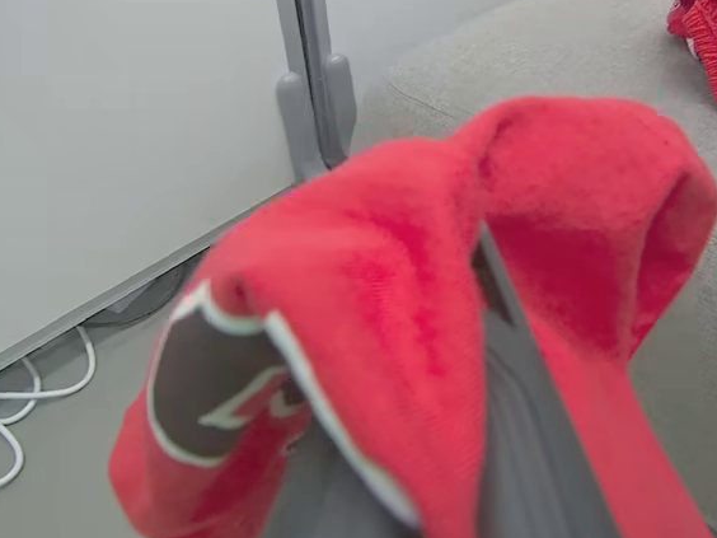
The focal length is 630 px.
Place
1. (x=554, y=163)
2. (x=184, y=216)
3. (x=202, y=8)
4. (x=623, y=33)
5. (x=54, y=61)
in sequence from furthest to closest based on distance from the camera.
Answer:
(x=184, y=216)
(x=202, y=8)
(x=54, y=61)
(x=623, y=33)
(x=554, y=163)

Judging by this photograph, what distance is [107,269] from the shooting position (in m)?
0.779

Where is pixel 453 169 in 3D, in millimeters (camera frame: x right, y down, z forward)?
(13, -14, 86)

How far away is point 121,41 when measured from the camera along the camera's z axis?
655 millimetres

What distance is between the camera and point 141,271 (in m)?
0.810

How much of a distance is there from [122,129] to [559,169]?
679 millimetres

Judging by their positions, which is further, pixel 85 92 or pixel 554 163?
pixel 85 92

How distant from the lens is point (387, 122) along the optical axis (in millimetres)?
561

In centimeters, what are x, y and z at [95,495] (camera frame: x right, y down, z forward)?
(-25.7, 22.3, 68.8)

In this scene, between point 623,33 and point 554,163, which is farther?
point 623,33

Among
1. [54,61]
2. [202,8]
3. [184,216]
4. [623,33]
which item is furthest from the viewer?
[184,216]

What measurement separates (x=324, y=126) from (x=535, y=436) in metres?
0.865

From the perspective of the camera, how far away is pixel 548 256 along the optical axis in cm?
11.2

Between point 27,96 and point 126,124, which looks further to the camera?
point 126,124

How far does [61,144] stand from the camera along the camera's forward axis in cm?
66.9

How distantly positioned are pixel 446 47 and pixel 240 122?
32.8 cm

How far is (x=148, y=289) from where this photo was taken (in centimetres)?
89.9

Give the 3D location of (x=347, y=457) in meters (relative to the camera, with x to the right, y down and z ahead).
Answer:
(-0.001, 0.018, 0.065)

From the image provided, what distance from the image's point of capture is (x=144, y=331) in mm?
846

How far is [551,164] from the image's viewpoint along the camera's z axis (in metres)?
0.106

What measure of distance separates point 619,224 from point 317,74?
2.591 ft

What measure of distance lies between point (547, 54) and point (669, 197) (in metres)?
0.437

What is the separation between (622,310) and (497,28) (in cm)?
51.4
